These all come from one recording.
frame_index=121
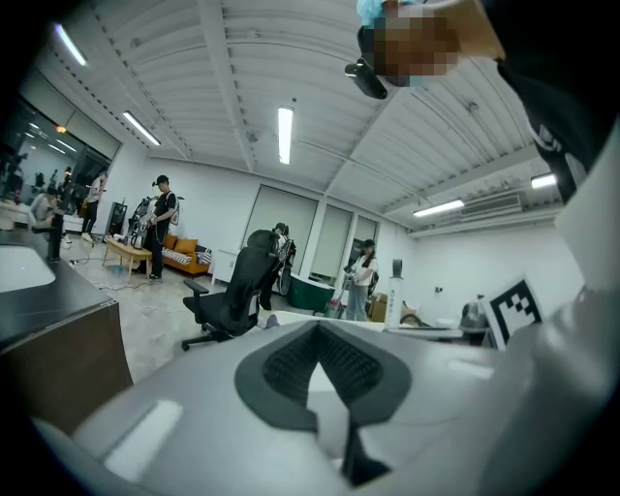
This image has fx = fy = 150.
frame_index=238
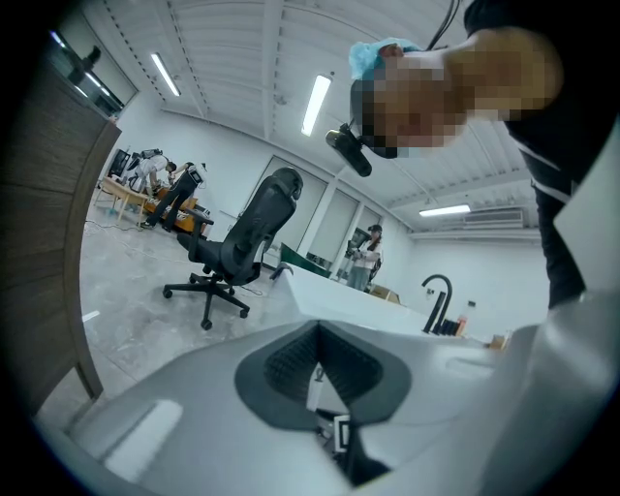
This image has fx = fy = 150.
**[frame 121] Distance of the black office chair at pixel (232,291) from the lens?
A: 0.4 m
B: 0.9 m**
B

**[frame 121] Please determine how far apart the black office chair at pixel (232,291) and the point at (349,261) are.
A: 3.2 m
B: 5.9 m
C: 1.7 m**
A

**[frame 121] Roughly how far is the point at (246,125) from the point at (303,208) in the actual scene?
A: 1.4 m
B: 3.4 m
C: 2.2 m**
C

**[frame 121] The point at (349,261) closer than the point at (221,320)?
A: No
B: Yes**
A

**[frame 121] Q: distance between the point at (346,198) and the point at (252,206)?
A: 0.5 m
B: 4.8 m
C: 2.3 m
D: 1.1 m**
C

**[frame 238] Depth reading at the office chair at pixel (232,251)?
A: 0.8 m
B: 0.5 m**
A

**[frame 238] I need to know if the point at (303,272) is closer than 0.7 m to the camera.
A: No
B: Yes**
A

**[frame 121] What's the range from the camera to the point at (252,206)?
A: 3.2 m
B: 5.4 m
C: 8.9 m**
A

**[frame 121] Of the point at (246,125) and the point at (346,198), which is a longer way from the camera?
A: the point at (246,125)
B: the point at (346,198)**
B

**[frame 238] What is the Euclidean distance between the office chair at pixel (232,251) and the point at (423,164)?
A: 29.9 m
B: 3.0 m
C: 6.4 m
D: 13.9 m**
B

